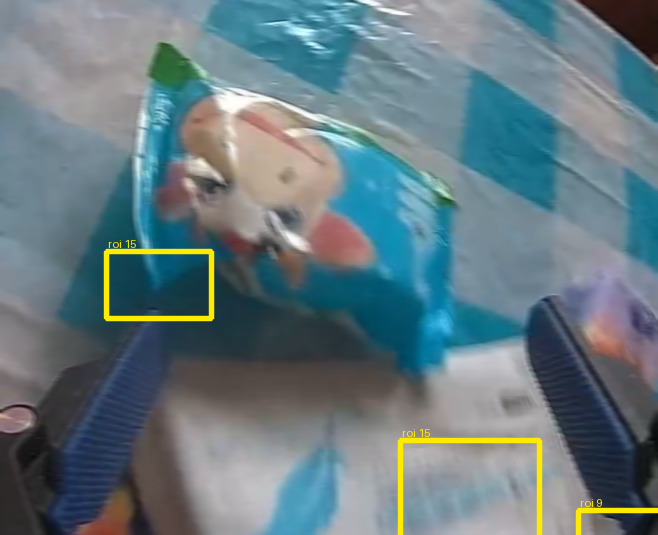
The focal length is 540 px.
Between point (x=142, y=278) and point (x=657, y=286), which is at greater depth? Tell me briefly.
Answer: The farther one is point (x=657, y=286).
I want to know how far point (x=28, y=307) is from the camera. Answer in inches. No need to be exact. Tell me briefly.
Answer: Depth: 5 inches.
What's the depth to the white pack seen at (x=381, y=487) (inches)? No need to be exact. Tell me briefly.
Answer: Depth: 5 inches.
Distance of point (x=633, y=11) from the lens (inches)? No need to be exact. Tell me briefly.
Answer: Somewhere near 49 inches.
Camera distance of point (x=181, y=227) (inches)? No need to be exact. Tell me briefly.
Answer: Approximately 5 inches.
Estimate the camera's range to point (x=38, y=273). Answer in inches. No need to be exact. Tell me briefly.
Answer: Point (x=38, y=273) sits about 5 inches away.
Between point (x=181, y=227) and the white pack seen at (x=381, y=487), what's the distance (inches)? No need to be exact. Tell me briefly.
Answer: About 3 inches, straight-line.
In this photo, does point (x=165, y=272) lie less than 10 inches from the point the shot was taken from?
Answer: Yep
